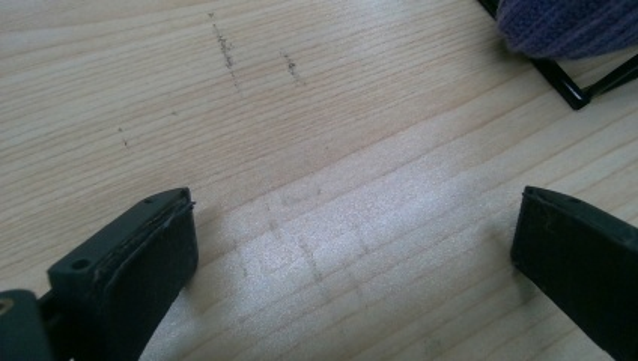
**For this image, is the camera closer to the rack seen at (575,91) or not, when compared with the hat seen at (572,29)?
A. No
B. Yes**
A. No

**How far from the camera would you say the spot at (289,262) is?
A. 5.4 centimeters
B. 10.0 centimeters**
B. 10.0 centimeters

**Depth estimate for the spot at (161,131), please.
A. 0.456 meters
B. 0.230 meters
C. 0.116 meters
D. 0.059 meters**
C. 0.116 meters

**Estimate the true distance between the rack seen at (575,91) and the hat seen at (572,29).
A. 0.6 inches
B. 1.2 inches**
B. 1.2 inches

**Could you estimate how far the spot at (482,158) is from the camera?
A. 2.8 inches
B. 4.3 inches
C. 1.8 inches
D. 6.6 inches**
B. 4.3 inches

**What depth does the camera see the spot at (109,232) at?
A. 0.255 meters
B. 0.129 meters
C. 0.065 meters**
C. 0.065 meters

